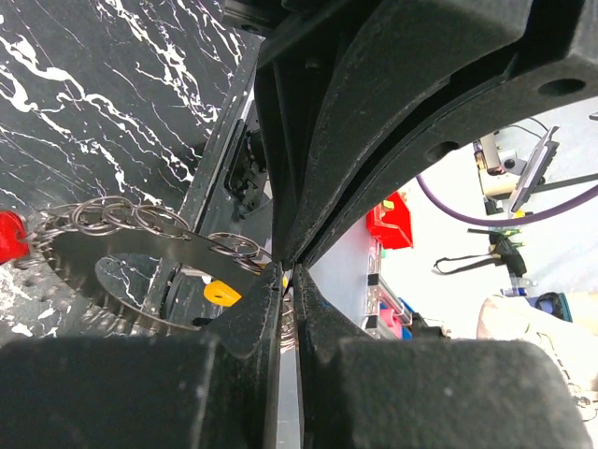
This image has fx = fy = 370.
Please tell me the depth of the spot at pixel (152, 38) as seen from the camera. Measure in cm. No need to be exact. It's 44 centimetres away.
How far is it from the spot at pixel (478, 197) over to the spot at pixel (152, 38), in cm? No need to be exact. Roughly 280 centimetres in a straight line.
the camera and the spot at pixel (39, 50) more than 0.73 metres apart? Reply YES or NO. NO.
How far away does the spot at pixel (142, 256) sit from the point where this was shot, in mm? Depth: 373 millimetres.
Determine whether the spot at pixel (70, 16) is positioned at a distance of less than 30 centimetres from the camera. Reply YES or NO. NO.
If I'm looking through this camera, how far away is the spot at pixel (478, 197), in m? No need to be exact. Somewhere near 2.75 metres.
